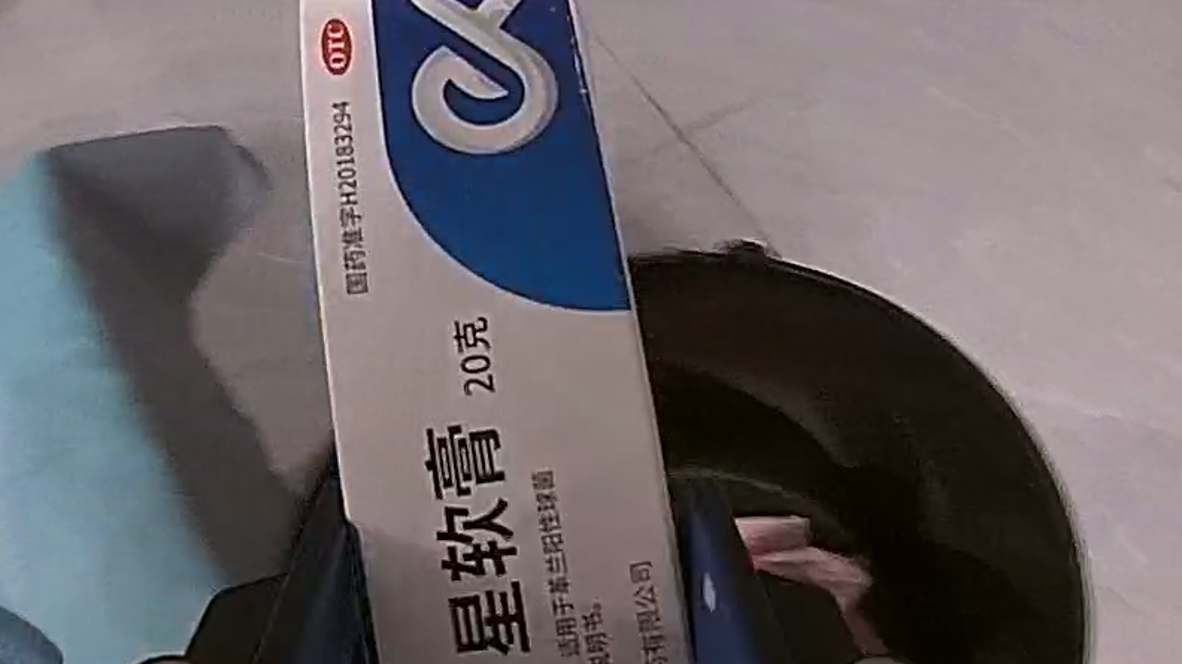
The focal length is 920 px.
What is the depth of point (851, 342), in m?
0.26
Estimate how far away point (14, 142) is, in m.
0.94
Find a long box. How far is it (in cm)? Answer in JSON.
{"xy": [497, 442], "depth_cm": 10.8}
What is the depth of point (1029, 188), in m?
0.65
